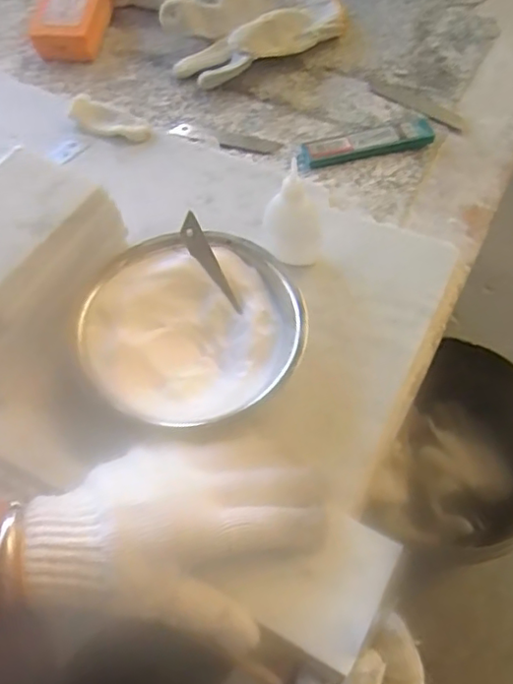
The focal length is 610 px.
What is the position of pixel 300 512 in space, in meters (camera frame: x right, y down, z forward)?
(0.026, 0.098, 0.347)

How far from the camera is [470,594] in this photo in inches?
42.56

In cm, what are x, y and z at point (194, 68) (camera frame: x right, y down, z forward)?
(-6.0, -26.5, 59.4)

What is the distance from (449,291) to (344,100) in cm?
22.8

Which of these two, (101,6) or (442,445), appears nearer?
(101,6)

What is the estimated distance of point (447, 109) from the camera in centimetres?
56.6

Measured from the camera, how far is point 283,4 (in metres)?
0.62

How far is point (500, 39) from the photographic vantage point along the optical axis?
0.61 meters

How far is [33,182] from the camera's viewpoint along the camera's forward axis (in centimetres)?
41.3

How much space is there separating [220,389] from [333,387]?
0.256 ft

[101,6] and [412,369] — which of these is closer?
[412,369]

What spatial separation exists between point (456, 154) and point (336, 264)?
0.18m

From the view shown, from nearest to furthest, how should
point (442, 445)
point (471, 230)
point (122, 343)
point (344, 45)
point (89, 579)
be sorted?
point (89, 579)
point (122, 343)
point (471, 230)
point (344, 45)
point (442, 445)

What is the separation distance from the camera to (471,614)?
1.06 meters

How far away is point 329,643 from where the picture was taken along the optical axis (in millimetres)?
326

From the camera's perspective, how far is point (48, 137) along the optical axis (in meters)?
0.55

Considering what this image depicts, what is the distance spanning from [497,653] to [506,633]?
0.04 m

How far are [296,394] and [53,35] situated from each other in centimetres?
43.7

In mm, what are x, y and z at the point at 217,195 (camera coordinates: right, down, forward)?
(-33, -122, 510)

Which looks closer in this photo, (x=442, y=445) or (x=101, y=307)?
(x=101, y=307)

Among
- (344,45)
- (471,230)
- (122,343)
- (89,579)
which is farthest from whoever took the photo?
(344,45)

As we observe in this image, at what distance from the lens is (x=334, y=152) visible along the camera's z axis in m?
0.54

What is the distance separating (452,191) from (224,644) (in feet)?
1.29
